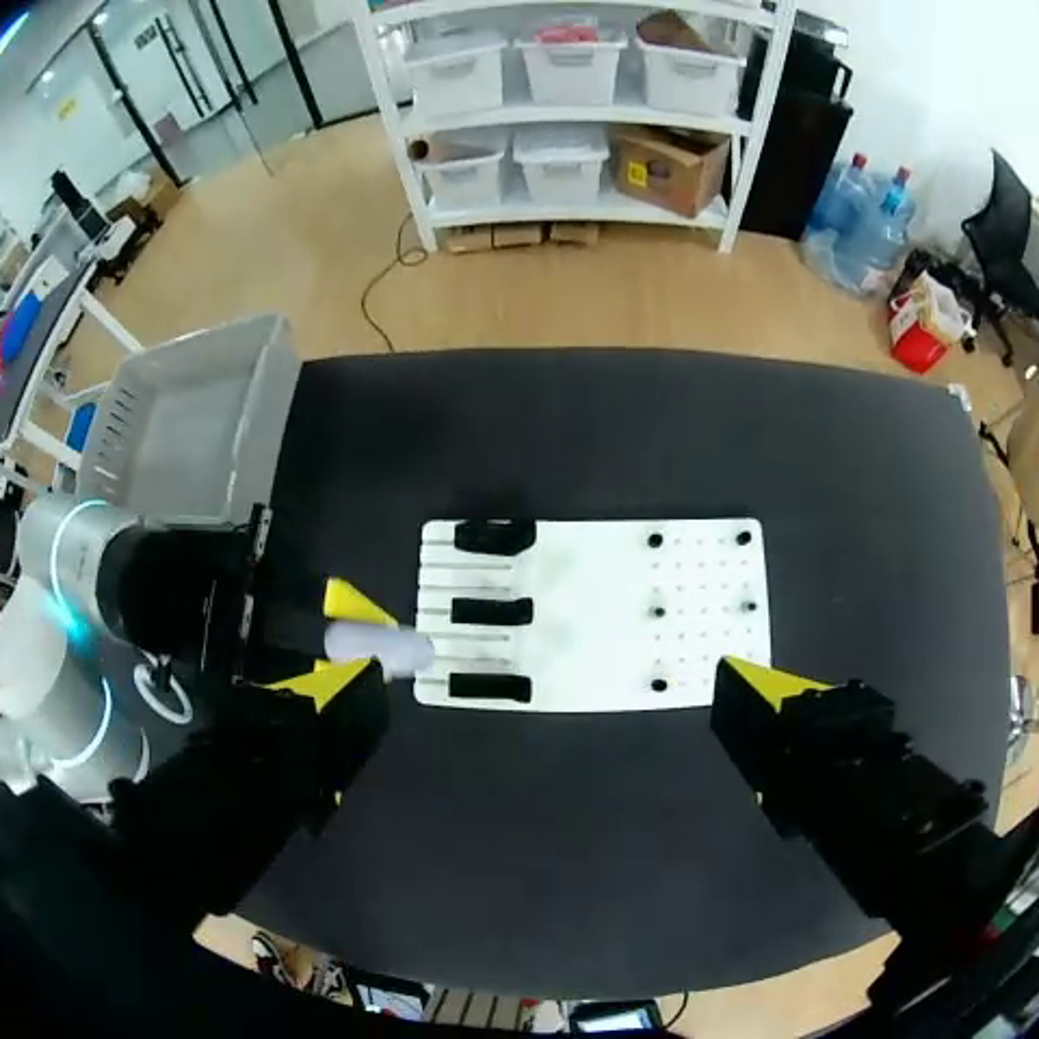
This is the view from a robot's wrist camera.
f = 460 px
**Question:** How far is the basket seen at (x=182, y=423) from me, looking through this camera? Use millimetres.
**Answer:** 447 millimetres

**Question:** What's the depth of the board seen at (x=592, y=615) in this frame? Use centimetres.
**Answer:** 36.1 centimetres

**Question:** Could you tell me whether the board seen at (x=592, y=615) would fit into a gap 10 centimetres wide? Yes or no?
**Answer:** No

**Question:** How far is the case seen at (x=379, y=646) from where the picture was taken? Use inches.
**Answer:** 7.7 inches

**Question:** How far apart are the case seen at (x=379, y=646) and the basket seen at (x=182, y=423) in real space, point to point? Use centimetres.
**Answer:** 52.4 centimetres

